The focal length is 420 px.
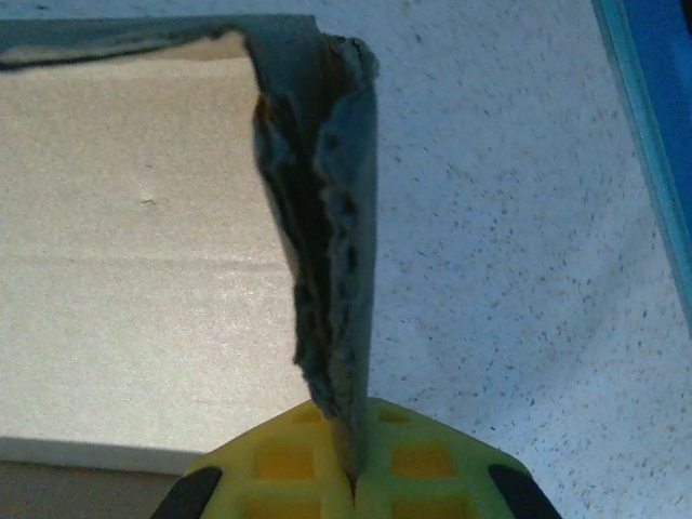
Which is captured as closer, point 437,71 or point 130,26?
point 130,26

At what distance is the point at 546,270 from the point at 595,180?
0.210ft

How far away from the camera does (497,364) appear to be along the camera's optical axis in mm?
247

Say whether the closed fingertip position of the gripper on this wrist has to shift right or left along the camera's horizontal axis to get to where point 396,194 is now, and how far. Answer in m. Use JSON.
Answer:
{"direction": "right", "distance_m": 0.026}

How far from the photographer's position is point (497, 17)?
0.244 m

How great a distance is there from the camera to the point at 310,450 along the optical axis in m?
0.073

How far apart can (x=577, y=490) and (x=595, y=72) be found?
0.254 metres

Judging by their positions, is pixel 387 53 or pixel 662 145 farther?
pixel 662 145

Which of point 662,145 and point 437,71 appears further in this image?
point 662,145

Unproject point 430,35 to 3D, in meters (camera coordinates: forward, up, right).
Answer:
(0.238, 0.130, 0.047)

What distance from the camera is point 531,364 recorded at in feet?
0.819

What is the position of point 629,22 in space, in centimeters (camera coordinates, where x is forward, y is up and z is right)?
(26.3, 15.1, 17.7)

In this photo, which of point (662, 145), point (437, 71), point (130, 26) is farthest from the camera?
point (662, 145)

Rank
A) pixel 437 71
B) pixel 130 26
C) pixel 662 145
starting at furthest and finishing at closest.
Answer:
pixel 662 145, pixel 437 71, pixel 130 26

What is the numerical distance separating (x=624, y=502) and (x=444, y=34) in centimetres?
30.3

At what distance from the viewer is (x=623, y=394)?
0.259 metres

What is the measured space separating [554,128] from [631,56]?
75mm

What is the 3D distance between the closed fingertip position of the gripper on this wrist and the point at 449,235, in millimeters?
167

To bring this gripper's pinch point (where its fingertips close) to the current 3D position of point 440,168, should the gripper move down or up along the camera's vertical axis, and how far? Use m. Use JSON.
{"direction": "up", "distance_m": 0.089}

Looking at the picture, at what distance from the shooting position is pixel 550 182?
25.0cm

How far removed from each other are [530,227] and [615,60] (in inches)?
4.71

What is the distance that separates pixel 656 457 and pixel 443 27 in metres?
0.293

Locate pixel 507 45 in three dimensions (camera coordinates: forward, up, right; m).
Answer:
(0.245, 0.127, 0.093)

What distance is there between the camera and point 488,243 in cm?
24.5

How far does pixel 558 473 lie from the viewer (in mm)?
253

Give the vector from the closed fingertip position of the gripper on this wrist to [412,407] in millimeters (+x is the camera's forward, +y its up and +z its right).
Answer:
(146, -46, 35)

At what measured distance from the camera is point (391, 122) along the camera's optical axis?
23.5 cm
